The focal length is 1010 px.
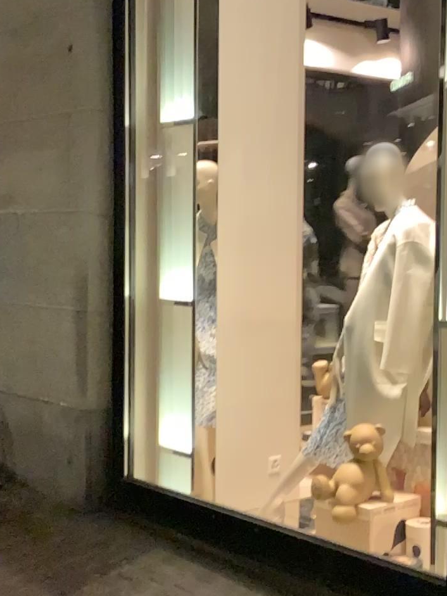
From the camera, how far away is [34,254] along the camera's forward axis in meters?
4.47

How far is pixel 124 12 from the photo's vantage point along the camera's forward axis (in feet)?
15.0

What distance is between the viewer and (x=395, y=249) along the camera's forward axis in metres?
4.07

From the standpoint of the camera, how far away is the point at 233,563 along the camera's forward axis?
390 centimetres

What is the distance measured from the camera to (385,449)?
162 inches

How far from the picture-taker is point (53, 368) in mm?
4479

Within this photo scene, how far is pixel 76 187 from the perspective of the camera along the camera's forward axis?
449 centimetres

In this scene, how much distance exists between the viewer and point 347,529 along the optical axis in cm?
394

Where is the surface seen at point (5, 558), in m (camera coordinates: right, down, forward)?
(-0.83, 1.00, 3.92)

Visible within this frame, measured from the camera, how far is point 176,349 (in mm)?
4843
